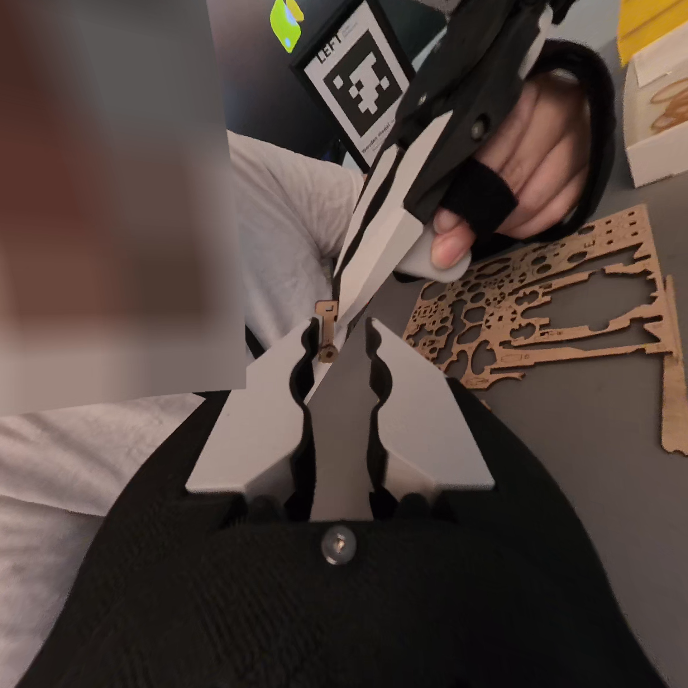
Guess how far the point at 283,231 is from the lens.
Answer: about 339 mm
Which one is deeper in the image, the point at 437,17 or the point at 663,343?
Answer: the point at 437,17
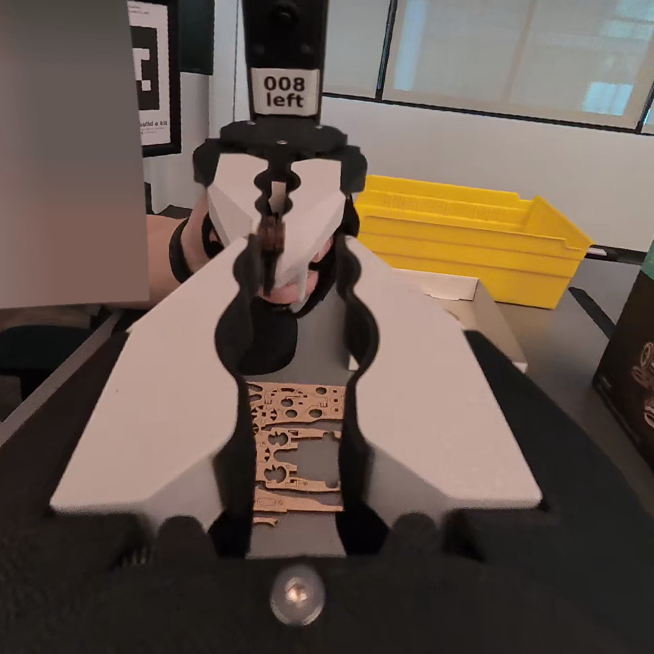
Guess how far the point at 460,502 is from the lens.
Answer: about 67 mm
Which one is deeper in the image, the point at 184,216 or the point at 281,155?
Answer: the point at 184,216
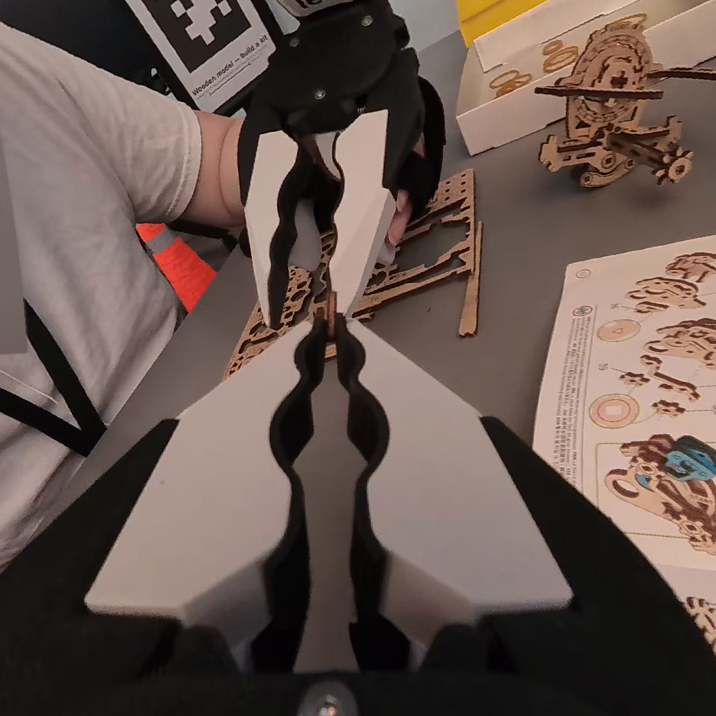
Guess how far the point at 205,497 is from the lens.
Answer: about 78 mm
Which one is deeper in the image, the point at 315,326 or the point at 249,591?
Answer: the point at 315,326
